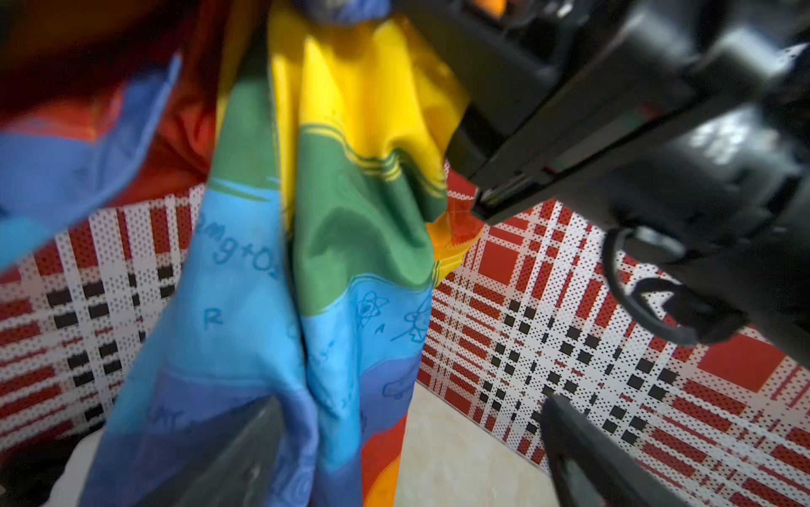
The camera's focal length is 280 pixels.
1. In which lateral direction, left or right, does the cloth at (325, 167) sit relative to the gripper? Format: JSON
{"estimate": "left"}
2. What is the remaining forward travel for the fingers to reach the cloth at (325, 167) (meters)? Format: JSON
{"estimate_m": 0.016}
